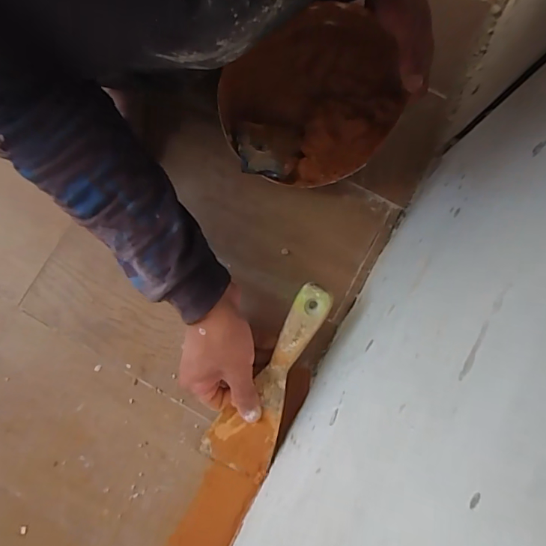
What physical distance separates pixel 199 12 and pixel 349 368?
30.1 cm

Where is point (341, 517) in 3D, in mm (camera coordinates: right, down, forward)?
(36, 131, 247)

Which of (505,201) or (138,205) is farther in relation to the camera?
(138,205)

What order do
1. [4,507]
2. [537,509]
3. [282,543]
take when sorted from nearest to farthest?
[537,509] < [282,543] < [4,507]

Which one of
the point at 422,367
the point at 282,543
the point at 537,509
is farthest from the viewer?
the point at 282,543

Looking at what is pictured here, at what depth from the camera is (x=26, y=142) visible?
289mm

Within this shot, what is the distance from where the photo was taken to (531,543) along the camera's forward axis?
0.127 metres

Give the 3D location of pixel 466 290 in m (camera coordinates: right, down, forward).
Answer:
(0.103, 0.009, 0.248)

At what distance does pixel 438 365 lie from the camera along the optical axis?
0.232 meters

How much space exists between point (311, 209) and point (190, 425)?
10.38 inches

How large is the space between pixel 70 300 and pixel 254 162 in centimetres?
24.4

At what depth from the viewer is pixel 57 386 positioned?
435 mm

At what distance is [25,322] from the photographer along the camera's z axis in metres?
0.446

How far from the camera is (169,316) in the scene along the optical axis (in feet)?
1.525

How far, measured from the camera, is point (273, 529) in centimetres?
34.2

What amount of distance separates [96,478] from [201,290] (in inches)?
9.18

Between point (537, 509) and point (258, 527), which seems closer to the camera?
point (537, 509)

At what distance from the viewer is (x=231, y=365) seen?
0.381 m

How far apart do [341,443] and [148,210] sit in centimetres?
21.9

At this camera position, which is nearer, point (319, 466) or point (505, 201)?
point (505, 201)

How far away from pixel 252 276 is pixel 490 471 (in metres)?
0.328

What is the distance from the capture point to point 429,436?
204 millimetres

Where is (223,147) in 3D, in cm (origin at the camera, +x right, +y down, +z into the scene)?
(-5.8, -14.5, 49.4)
